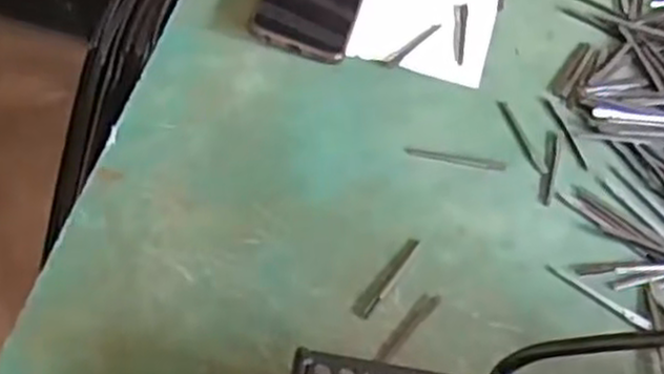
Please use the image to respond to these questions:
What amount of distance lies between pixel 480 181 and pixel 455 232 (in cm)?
4.9

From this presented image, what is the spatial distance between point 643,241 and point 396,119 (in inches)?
7.31

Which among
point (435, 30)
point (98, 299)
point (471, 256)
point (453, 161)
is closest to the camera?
point (98, 299)

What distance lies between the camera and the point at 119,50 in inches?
22.75

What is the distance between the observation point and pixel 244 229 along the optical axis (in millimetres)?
505

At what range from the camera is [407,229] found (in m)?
0.521

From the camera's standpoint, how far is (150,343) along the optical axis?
17.72 inches

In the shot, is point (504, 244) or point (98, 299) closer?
point (98, 299)

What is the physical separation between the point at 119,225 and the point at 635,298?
325mm

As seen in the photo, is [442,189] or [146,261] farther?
[442,189]

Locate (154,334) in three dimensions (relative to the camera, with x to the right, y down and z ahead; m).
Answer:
(-0.101, 0.084, 0.453)

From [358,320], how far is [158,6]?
0.296 metres

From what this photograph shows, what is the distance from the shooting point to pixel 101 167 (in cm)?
52.4

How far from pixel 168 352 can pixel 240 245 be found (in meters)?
0.082

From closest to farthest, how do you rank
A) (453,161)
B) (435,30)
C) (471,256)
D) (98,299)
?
(98,299)
(471,256)
(453,161)
(435,30)

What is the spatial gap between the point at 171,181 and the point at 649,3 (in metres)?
0.431

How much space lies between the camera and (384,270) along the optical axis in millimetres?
495

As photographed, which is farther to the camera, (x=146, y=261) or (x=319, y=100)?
(x=319, y=100)

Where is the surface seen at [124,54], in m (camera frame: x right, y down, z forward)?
(-0.151, -0.096, 0.576)

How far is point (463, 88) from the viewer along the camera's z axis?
598mm

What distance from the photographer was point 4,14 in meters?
1.414

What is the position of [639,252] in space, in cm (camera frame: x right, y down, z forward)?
(20.0, 4.3, 52.4)

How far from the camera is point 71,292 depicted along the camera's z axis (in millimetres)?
460
